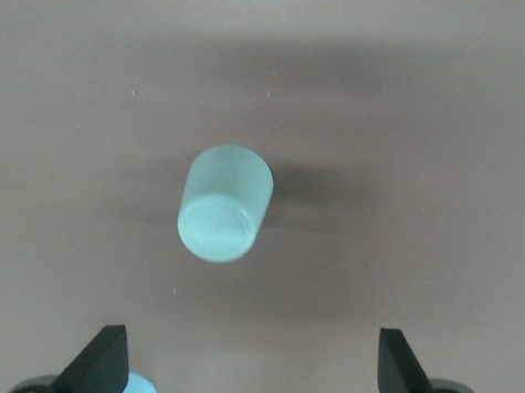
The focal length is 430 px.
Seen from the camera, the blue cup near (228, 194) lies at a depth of 30.2 centimetres.
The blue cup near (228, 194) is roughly 6.4 centimetres across.
